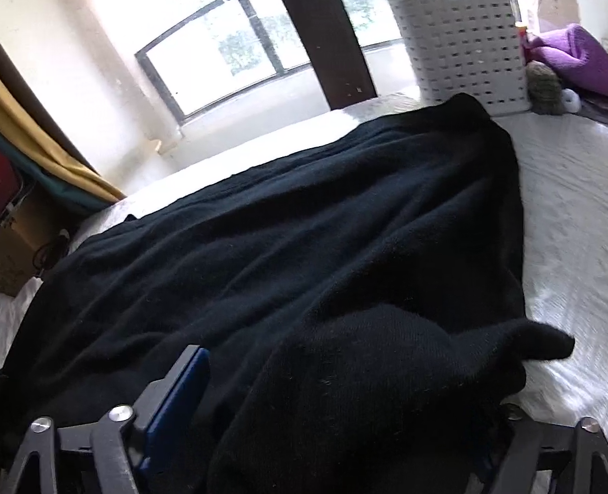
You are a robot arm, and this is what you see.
### Could you work out the distance between the white perforated basket at (463,49) and point (438,473)? Answer in cm. Format: JSON
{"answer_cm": 25.0}

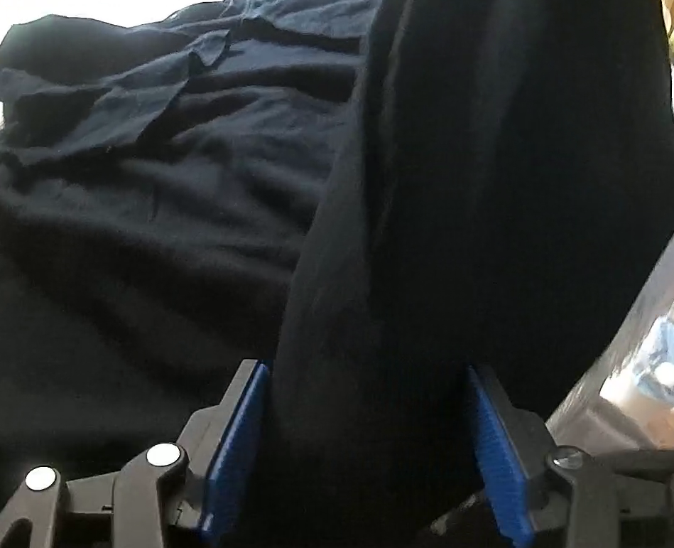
### Could you work out the distance between the black garment at (484,132) and point (91,28)? Answer in cm. Format: JSON
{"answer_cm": 33.3}

